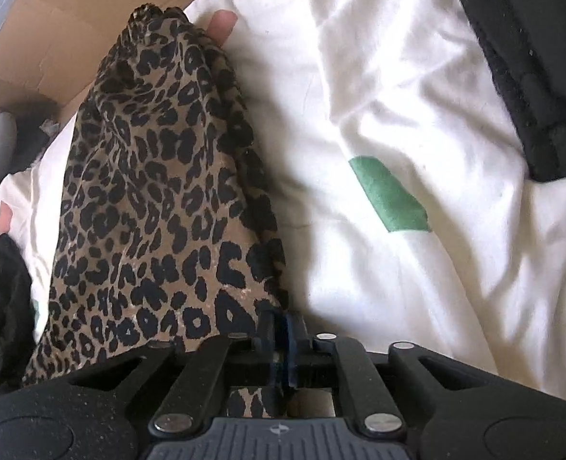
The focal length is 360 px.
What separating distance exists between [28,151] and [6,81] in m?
0.168

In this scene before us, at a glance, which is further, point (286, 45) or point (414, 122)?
point (286, 45)

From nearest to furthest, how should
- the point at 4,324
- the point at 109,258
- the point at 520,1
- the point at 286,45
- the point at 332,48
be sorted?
the point at 520,1 < the point at 332,48 < the point at 286,45 < the point at 109,258 < the point at 4,324

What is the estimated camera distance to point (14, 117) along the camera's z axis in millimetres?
617

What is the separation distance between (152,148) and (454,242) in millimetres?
205

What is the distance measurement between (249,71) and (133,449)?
247 millimetres

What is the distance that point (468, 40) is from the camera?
14.5 centimetres

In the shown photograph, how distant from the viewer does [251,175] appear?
0.651ft

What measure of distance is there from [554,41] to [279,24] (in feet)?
0.637

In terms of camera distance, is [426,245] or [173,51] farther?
[173,51]

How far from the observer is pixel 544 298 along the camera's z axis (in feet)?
0.352

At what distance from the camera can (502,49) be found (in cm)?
12.0

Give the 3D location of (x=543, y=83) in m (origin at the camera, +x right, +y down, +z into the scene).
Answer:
(0.104, -0.060, 0.107)

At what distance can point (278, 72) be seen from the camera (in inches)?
8.90

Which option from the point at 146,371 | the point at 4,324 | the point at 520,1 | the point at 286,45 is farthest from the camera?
the point at 4,324

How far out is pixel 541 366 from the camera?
3.88 inches

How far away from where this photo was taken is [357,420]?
6.0 cm

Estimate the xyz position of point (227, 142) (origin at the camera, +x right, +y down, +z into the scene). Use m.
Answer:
(-0.032, -0.051, 0.200)

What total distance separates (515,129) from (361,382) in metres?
0.125

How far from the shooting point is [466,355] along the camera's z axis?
0.113m

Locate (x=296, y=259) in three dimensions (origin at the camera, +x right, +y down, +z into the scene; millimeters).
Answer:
(7, 15, 186)

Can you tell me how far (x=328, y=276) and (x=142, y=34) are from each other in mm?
278

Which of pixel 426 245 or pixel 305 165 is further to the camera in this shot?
pixel 305 165
